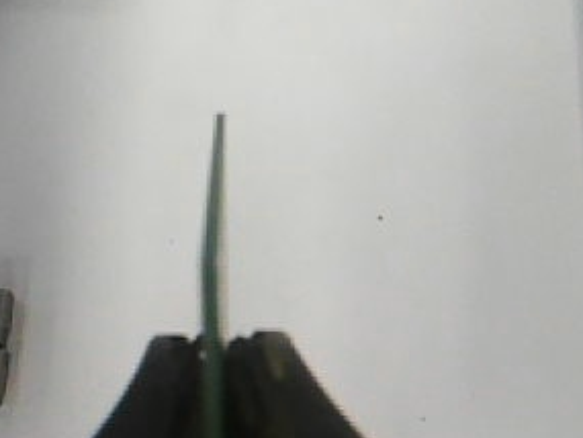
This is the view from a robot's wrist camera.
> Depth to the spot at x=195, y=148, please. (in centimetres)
37.7 cm.
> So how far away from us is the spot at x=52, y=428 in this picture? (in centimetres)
34.4 cm.
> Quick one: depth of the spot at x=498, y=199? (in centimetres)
38.0 cm.
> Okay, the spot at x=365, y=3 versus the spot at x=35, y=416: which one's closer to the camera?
The spot at x=35, y=416.
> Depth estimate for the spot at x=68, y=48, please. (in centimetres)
38.4 cm.
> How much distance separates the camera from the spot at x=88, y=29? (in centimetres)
38.6 cm.
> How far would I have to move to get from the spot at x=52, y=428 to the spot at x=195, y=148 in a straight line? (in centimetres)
11.4 cm.
